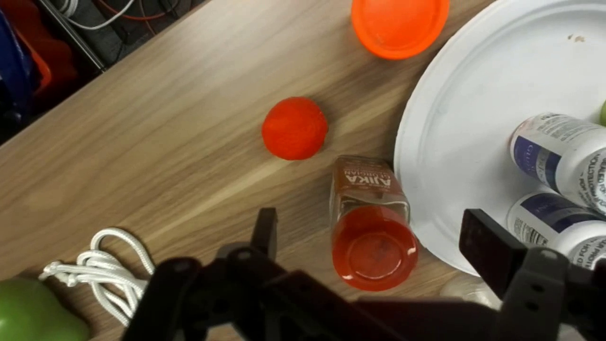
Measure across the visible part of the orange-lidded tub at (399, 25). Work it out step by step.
Real span ≈ 4.8 cm
Edge pixels: (353, 30), (442, 30)
Apparent span = 442 - 353 = 89 px
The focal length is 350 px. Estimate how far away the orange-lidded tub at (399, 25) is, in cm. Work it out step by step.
Depth = focal length × real span / apparent span = 350 × 4.8 / 89 = 18.9 cm
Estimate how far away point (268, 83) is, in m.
0.256
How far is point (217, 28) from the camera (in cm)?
24.6
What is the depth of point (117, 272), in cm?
30.9
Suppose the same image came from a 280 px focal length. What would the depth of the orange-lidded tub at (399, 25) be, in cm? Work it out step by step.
Depth = focal length × real span / apparent span = 280 × 4.8 / 89 = 15.1 cm
